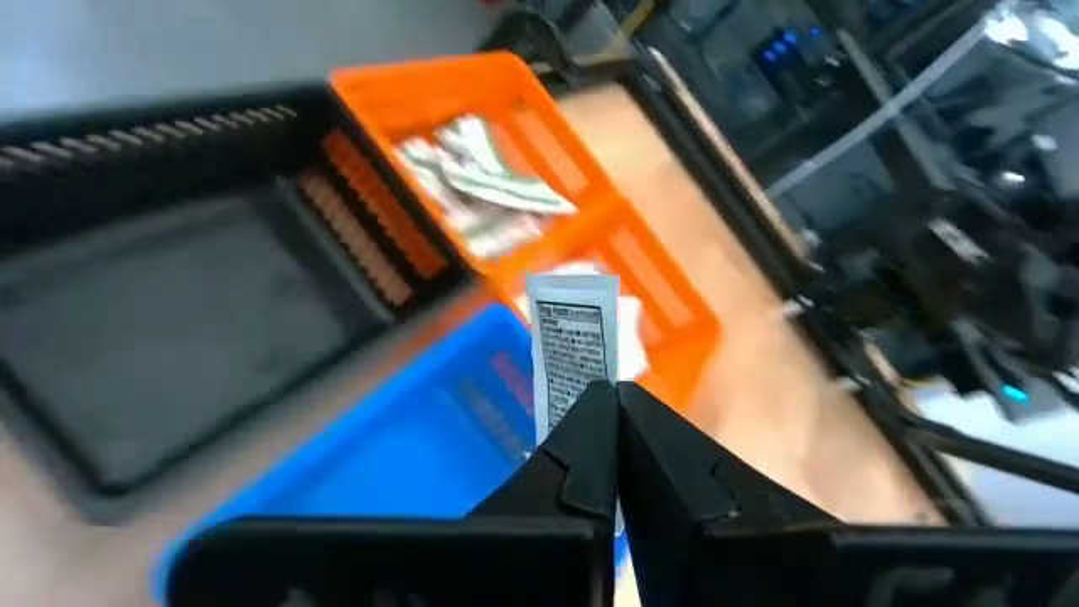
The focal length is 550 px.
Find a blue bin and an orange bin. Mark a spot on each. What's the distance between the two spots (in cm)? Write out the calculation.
Blue bin: pixel (417, 454), depth ≈ 24.1 cm
Orange bin: pixel (402, 98), depth ≈ 28.8 cm
Gap across the image ≈ 17.7 cm
Depth gap = 28.8 - 24.1 = 4.7 cm
Straight-line distance = √(gap across the image² + depth gap²) = √(17.7² + 4.7²) = 18.3 cm
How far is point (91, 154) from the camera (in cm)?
17.8
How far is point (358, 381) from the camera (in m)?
0.236
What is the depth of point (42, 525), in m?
0.156
